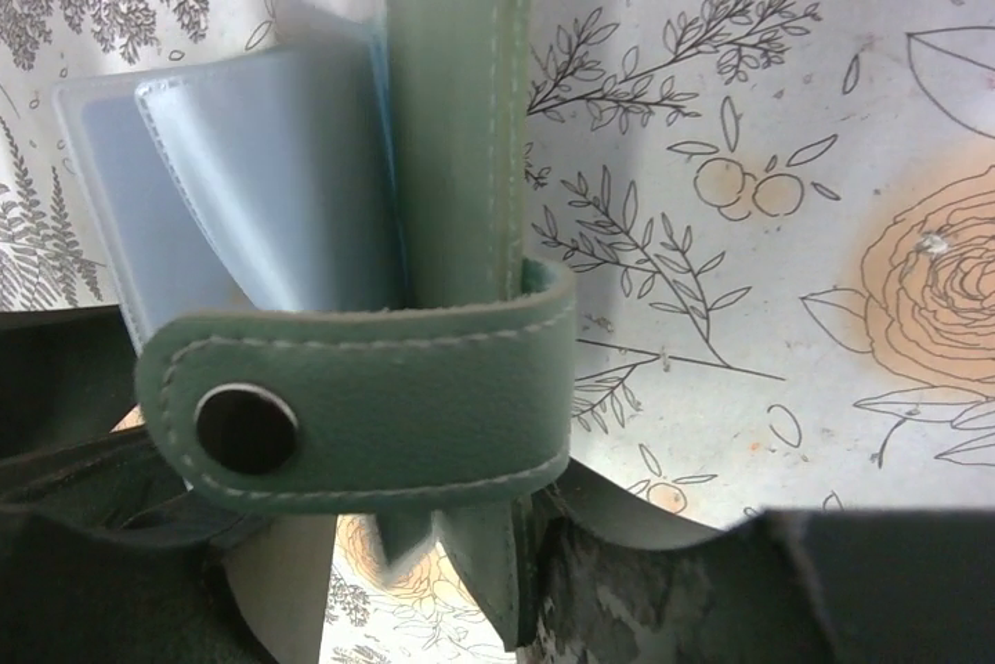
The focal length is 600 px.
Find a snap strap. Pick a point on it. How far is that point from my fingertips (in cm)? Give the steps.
Where the fingertips would meet: at (411, 412), depth ≈ 14.9 cm
Snap strap: at (337, 414), depth ≈ 6.4 cm
Forward = object depth - fingertip depth = 6.4 - 14.9 = -8.5 cm
Right of the fingertips ≈ -0.7 cm
Down from the fingertips ≈ -1.0 cm
Distance = √(forward² + right² + down²) = √((-8.5)² + (-0.7)² + (-1.0)²) = 8.6 cm
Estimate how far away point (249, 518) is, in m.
0.075
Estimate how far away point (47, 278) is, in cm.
23.5
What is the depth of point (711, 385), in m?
0.132
